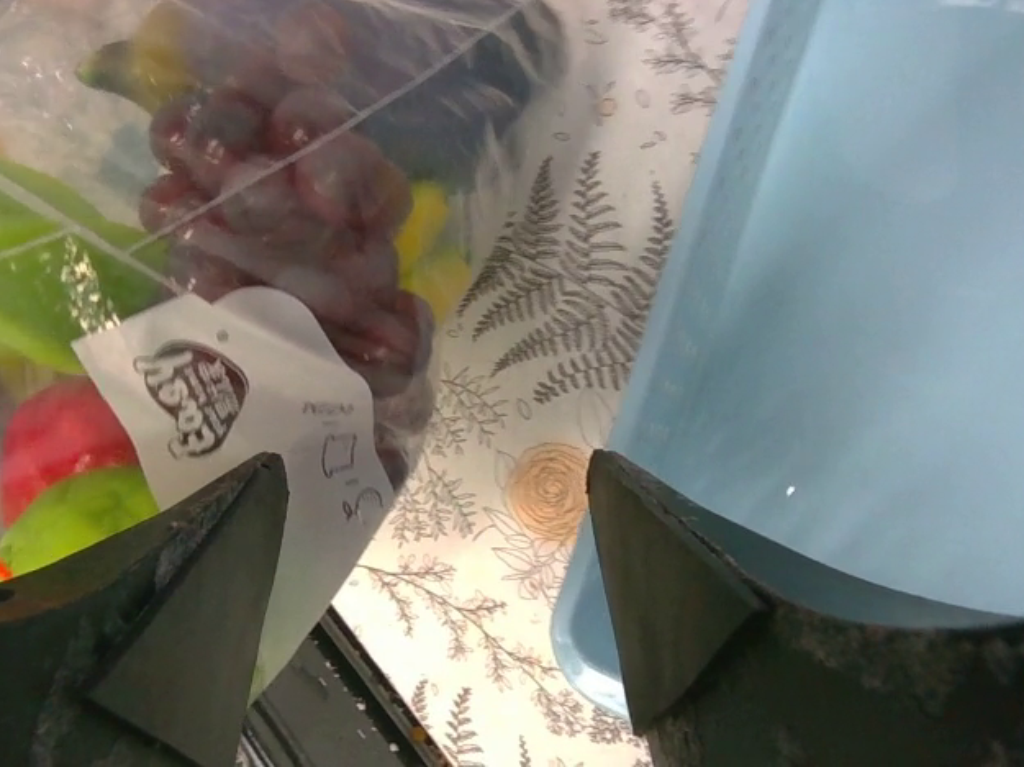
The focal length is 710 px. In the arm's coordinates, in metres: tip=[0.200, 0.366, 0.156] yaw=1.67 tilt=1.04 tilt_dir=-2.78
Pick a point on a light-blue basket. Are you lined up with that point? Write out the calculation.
Light-blue basket: pixel (874, 405)
Where the gripper would land, going straight down: (591, 464)
Error right in the picture ~ 0.099 m
Error up in the picture ~ 0.019 m
Picture right, in the arm's axes = (cos(yaw), sin(yaw)) = (cos(1.67), sin(1.67)) = (-0.099, 0.995)
Picture up, in the arm's axes = (-sin(yaw), cos(yaw)) = (-0.995, -0.099)
Move = error right * picture right + error up * picture up = 0.099 * (-0.099, 0.995) + 0.019 * (-0.995, -0.099) = (-0.029, 0.097) m
Goal = tip + move = (0.200, 0.366) + (-0.029, 0.097) = (0.171, 0.463) m
Length of the move = sqrt((-0.029)**2 + 0.097**2) = 0.101 m
Lined up (within 0.02 m)? 0.101 >= 0.02, so no
